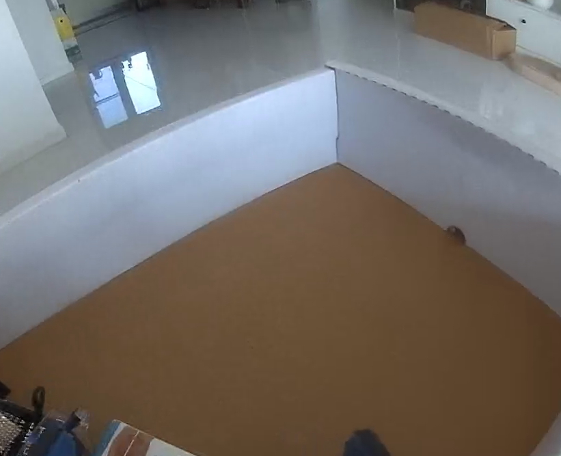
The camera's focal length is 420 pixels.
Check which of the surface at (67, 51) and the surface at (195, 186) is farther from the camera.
surface at (67, 51)
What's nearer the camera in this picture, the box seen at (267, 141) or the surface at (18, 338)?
surface at (18, 338)
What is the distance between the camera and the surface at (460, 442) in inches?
7.9
